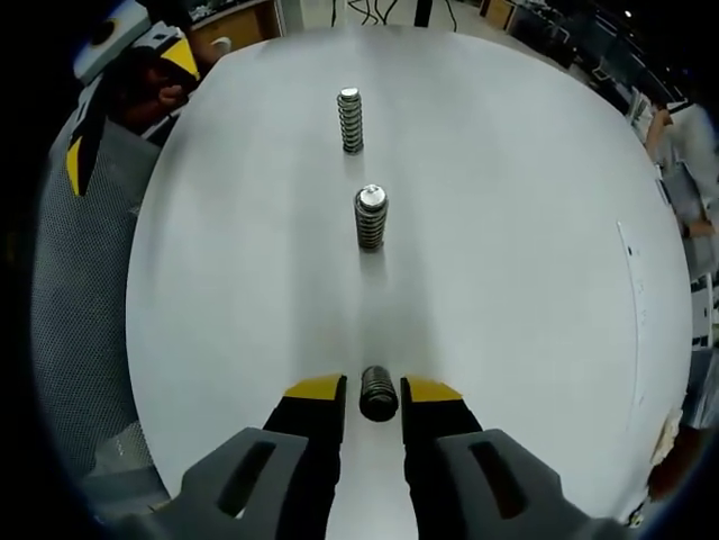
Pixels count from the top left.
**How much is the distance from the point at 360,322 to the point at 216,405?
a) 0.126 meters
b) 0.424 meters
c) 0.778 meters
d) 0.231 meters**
a

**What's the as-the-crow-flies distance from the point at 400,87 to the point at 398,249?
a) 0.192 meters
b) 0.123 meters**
a

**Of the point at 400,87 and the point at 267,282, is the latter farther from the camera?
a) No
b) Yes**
a

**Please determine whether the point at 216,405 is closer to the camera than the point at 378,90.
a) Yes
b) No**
a

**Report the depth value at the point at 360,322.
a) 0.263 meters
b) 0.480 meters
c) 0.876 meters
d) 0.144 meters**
d

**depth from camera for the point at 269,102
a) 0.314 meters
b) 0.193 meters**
b

